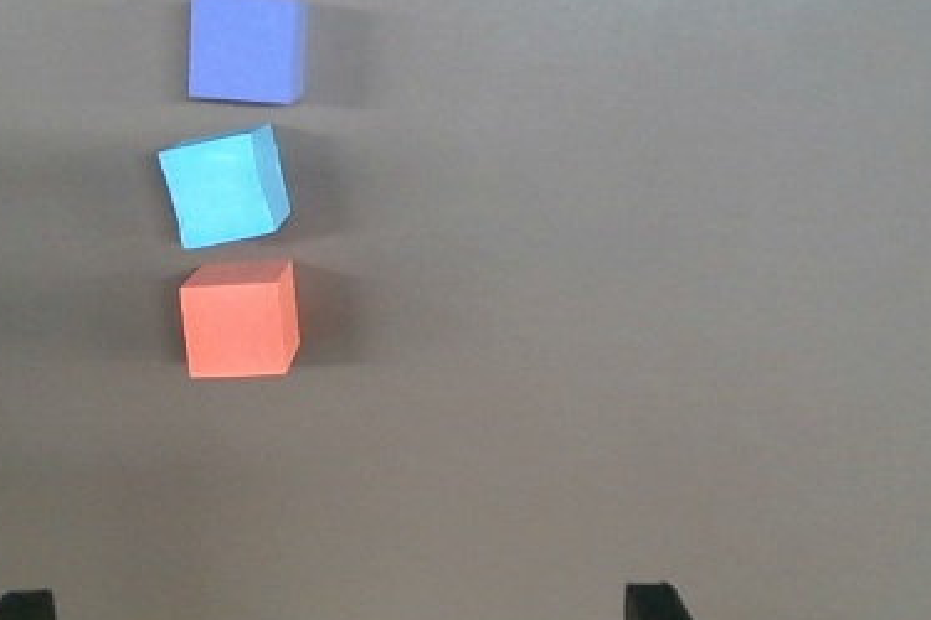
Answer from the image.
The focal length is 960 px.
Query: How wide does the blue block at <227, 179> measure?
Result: 6.7 centimeters
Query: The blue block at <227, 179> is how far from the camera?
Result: 57.2 centimeters
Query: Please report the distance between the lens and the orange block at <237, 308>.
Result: 59.5 centimeters
